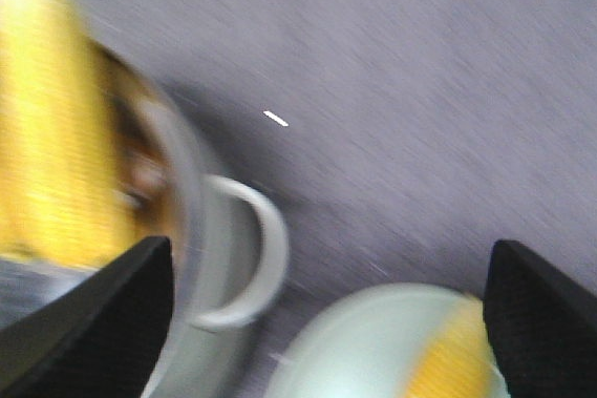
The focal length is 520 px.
To grasp the corn at <450, 380>, the jaws have to slide right.
To line the gripper up with the green plate, it needs to move 1 centimetre right.
Pointing the TCP at the green plate means moving it in the image down.
For the fingertips to be even with the corn at <450, 380>, the arm must advance 14 centimetres.
Only counting the approach direction, the green plate is forward of the fingertip plane by 16 centimetres.
